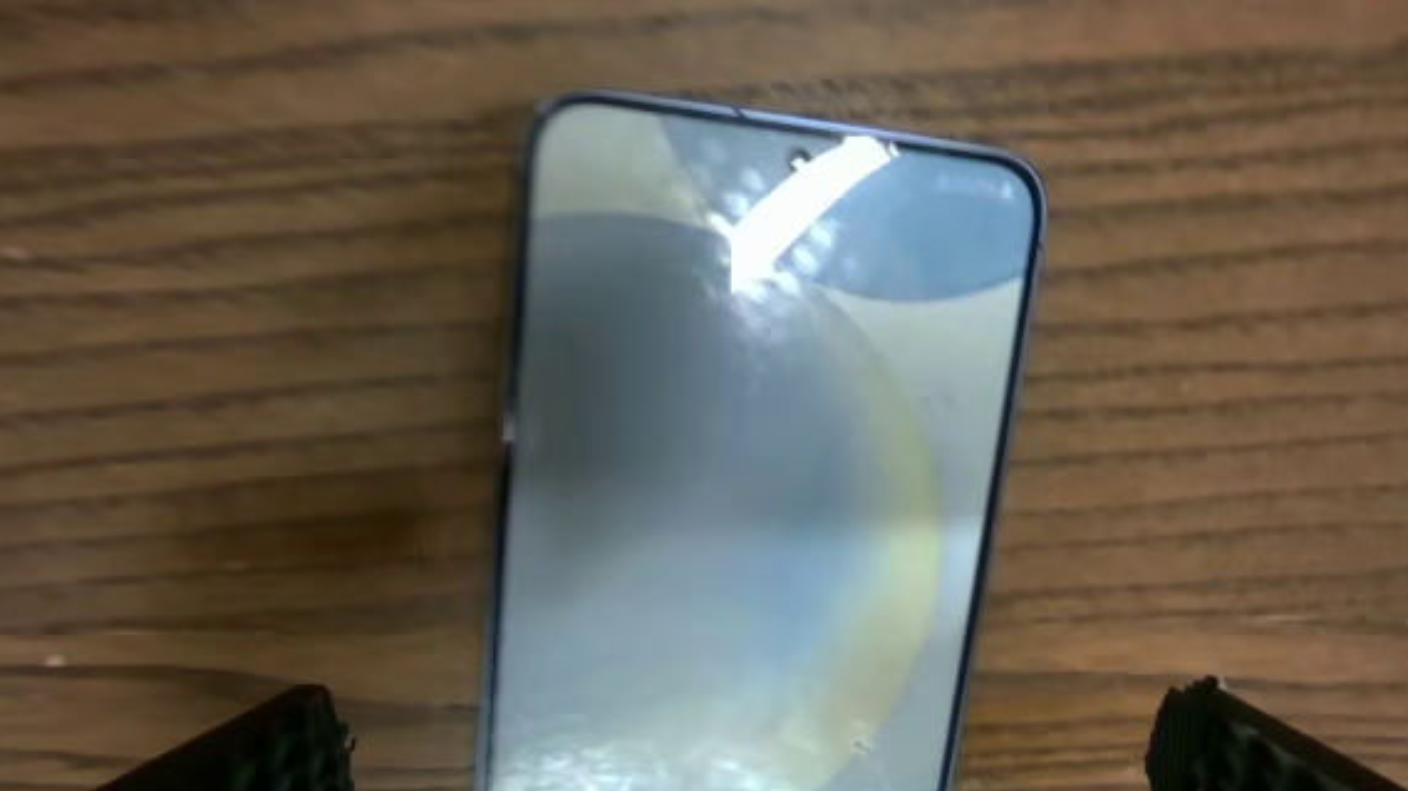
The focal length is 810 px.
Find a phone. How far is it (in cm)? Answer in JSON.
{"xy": [777, 269], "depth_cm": 11.4}
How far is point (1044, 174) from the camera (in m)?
0.13
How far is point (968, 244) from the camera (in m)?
0.12
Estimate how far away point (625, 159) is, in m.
0.11
